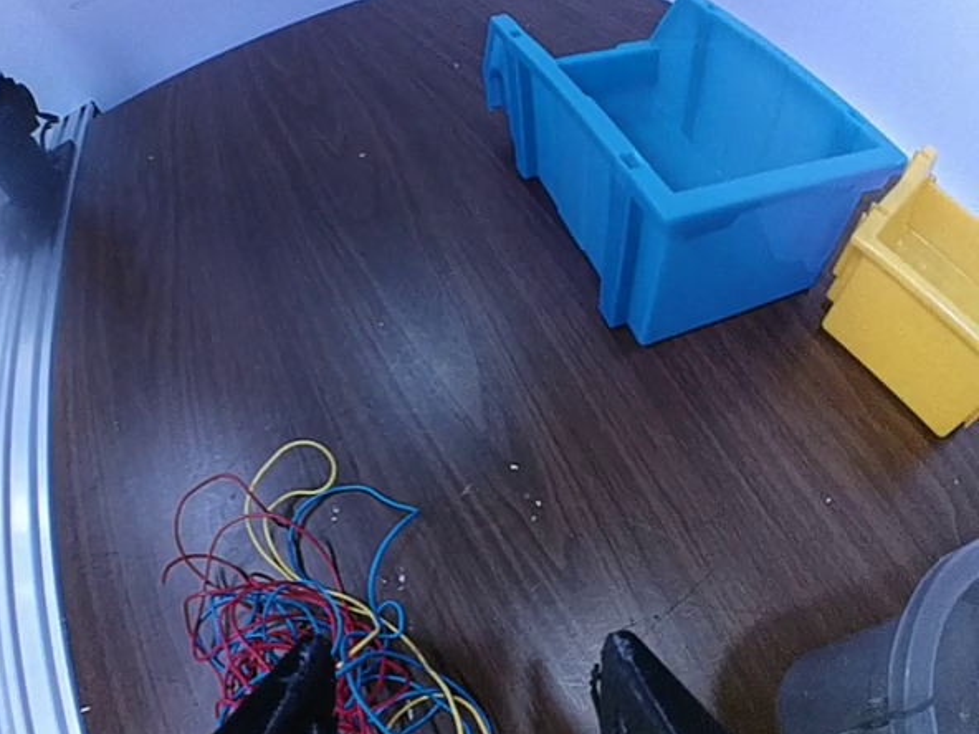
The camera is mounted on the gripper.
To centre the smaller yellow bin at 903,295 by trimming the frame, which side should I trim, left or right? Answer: left
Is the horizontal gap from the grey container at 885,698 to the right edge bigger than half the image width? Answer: no
